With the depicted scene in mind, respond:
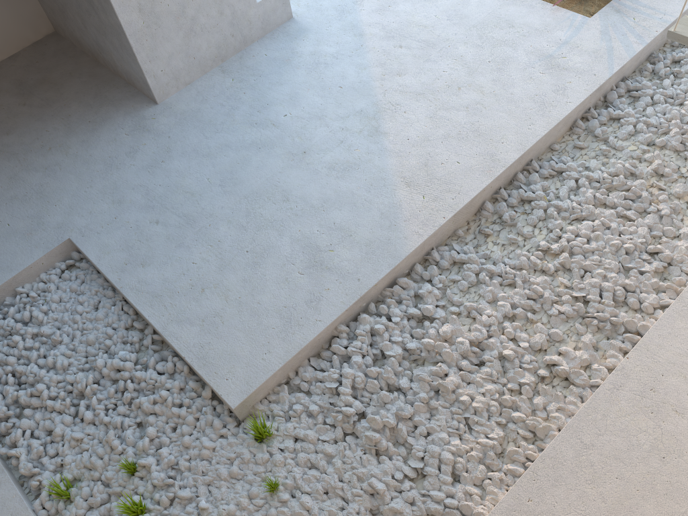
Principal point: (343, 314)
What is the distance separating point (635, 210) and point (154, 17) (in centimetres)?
231

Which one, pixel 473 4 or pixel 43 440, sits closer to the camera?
pixel 43 440

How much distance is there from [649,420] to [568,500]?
39 cm

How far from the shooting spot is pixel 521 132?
8.53 feet

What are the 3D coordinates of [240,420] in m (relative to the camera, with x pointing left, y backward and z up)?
(0.37, -2.12, -0.38)

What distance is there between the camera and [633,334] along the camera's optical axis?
213cm

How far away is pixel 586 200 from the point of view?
246 cm

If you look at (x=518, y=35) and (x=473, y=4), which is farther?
(x=473, y=4)

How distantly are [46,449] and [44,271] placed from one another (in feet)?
2.80

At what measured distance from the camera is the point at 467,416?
2004mm

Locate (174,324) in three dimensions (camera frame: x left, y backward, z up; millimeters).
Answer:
(649, -2268, -41)

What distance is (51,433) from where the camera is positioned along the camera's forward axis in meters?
2.21

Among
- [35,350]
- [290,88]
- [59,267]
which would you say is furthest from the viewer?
[290,88]

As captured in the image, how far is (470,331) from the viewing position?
7.28 feet

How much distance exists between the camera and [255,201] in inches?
101

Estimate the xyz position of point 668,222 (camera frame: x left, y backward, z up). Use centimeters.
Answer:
(-130, -237, 36)

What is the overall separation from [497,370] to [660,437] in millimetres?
539

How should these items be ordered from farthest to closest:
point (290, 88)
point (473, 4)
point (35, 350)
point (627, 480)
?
1. point (473, 4)
2. point (290, 88)
3. point (35, 350)
4. point (627, 480)

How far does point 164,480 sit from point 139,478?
0.11 metres

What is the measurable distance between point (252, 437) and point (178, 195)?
1.20 metres

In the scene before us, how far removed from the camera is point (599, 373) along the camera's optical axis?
204 centimetres

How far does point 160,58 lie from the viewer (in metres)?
2.91

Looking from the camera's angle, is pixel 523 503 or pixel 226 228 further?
pixel 226 228
